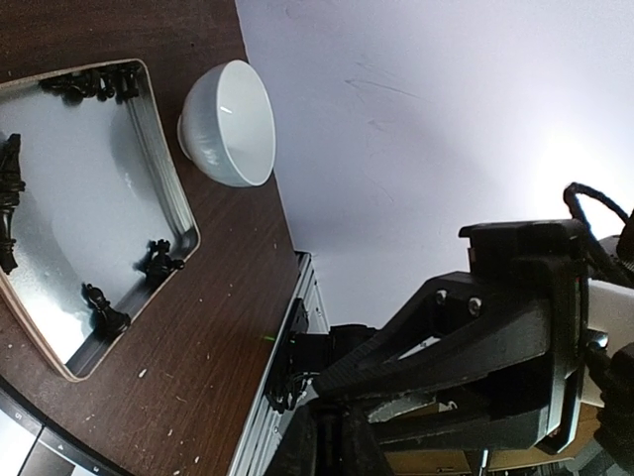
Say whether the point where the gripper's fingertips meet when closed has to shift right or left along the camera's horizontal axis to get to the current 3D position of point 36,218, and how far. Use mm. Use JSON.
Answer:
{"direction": "left", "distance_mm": 165}

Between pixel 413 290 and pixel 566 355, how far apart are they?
0.584 meters

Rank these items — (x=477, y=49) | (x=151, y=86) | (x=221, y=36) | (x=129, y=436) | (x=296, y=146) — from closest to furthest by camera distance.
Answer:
(x=129, y=436) < (x=151, y=86) < (x=221, y=36) < (x=477, y=49) < (x=296, y=146)

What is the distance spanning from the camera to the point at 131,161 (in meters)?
0.219

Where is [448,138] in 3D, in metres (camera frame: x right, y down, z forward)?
(0.195, -0.175, 0.490)

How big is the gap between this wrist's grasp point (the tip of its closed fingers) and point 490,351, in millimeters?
53

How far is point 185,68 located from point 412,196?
1.346 feet

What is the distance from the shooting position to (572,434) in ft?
0.331

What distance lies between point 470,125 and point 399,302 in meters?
0.386

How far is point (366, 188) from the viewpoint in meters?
0.561

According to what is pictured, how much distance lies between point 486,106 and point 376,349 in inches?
18.90

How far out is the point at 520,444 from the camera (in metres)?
0.094

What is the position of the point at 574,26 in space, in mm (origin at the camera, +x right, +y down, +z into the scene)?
(388, -346, 342)

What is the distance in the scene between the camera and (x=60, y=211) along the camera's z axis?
0.157 metres

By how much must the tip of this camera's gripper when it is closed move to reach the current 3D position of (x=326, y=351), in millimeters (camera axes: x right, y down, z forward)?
(-1, 100, 386)

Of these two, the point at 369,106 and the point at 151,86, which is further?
the point at 369,106

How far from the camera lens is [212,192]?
33.6 cm

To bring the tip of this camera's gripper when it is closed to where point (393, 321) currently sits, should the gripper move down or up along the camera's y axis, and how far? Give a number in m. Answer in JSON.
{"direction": "up", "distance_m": 0.023}

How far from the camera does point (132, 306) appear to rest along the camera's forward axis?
20.9 centimetres

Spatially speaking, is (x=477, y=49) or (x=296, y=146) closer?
(x=477, y=49)

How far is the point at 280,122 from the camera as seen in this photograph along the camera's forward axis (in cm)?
51.3

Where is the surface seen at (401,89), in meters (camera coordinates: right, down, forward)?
(0.116, -0.242, 0.464)

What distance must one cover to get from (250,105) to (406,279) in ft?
1.527

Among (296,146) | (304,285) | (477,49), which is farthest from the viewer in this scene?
(304,285)

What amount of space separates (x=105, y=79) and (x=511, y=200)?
59.3 cm

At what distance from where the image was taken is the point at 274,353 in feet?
1.551

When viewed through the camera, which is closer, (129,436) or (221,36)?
(129,436)
